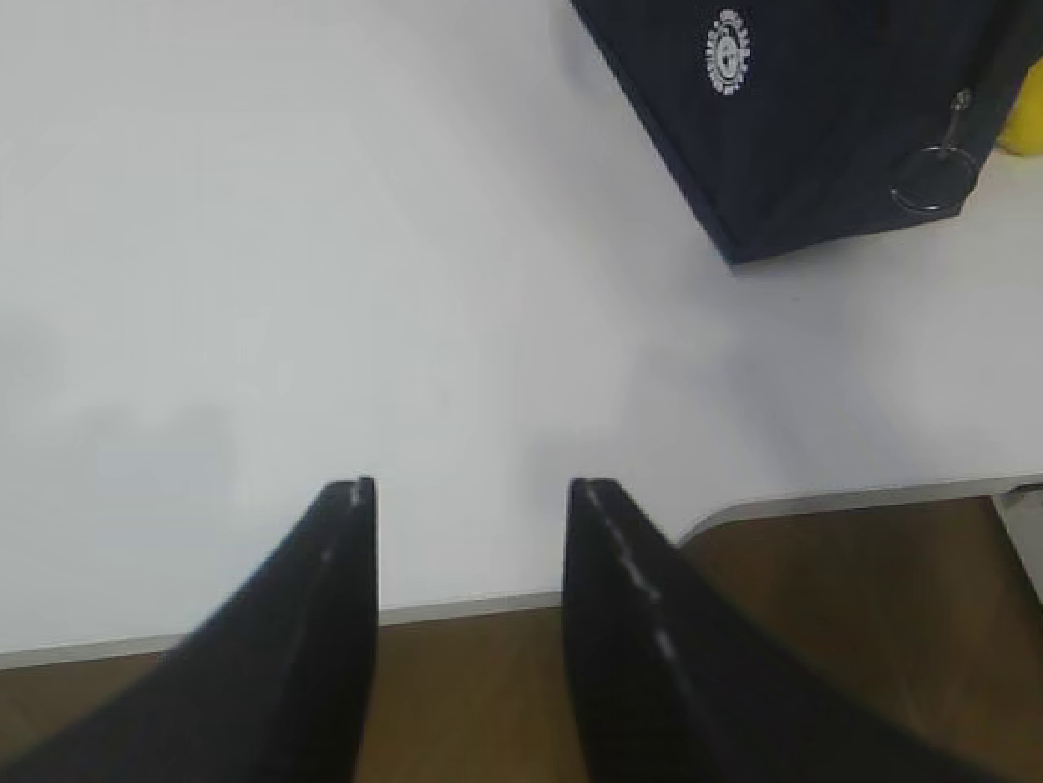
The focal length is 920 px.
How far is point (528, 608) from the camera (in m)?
0.311
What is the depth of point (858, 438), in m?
0.352
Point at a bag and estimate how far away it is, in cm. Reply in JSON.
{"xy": [812, 73], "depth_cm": 32.0}
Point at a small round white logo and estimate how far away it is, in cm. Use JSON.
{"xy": [722, 53], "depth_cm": 36.1}
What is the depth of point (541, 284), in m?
0.390
